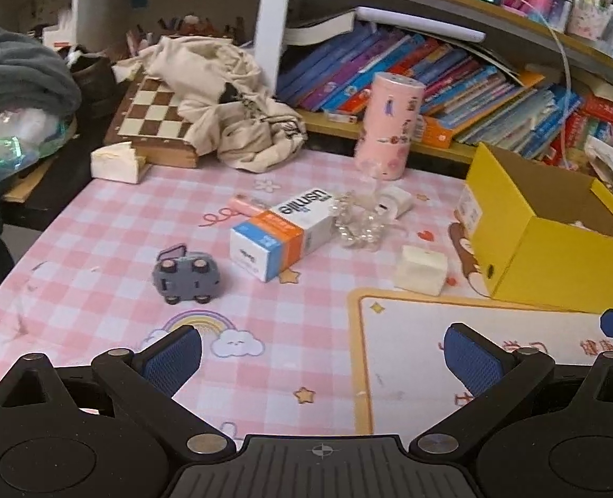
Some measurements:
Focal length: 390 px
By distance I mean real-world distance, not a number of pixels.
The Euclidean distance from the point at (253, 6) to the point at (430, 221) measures 25.1 inches.
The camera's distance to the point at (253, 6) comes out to 30.5 inches.
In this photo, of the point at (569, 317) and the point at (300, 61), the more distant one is the point at (300, 61).
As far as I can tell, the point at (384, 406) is 11.8 inches from the camera.
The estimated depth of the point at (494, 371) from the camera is 4.0 inches.
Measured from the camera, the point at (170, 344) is 4.6 inches away.
